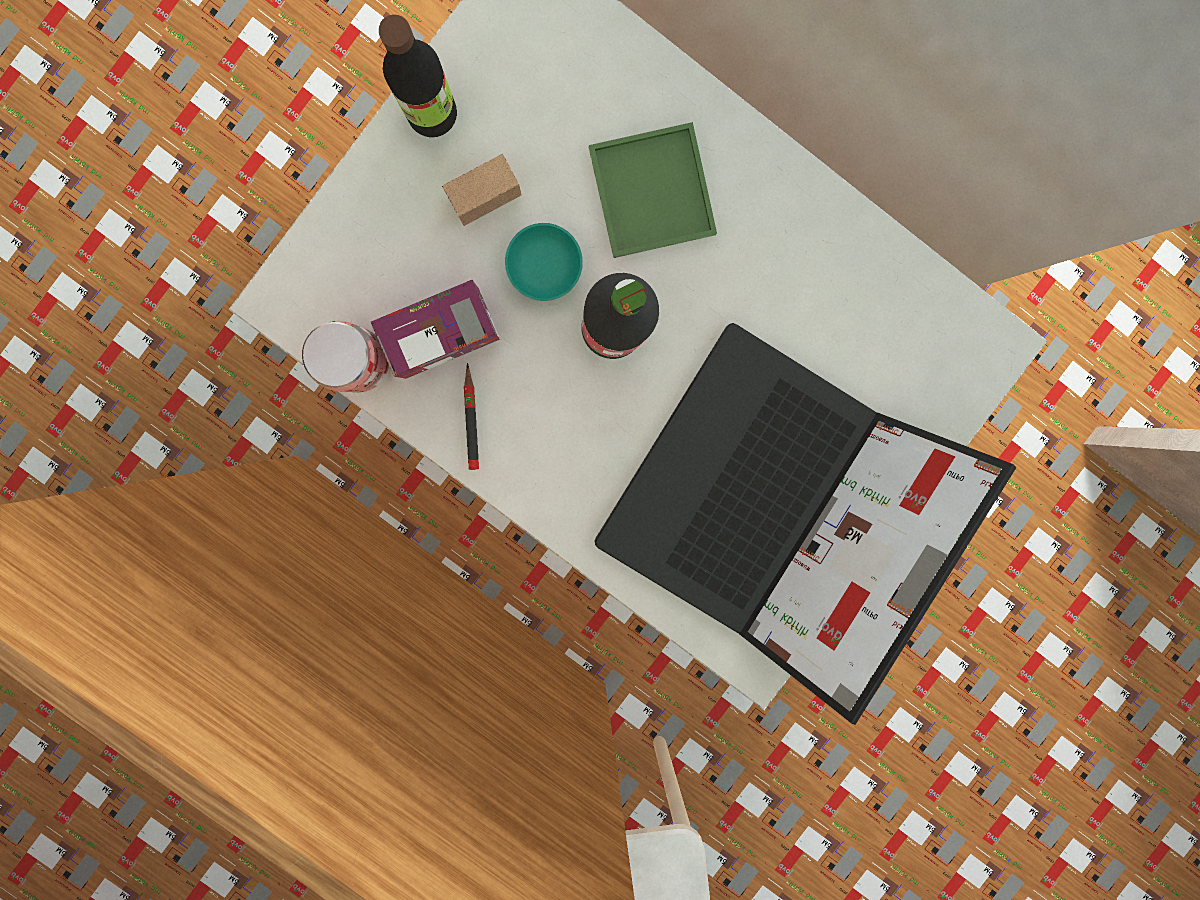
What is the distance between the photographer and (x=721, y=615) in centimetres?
110.6

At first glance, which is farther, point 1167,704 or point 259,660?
point 1167,704

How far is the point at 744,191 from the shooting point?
3.598ft

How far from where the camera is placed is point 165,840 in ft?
6.492

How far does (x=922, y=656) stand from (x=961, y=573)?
0.670ft

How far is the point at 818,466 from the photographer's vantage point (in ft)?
3.614

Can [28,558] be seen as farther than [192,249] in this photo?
No

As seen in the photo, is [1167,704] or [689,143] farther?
[1167,704]

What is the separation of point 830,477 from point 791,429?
0.250ft

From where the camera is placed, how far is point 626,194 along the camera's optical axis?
1.089 meters

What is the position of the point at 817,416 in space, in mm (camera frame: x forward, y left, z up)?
(1099, -264, 41)

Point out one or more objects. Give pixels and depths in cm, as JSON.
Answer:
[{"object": "box", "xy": [435, 330], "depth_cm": 101.5}, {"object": "tray", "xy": [652, 190], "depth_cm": 109.0}]

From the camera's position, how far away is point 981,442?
200.3 centimetres

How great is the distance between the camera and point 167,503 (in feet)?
4.044

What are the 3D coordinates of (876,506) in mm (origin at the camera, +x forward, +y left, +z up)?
(1043, -318, -65)

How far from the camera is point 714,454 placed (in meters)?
1.097

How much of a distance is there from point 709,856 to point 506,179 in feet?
5.269

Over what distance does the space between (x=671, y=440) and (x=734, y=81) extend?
713 mm
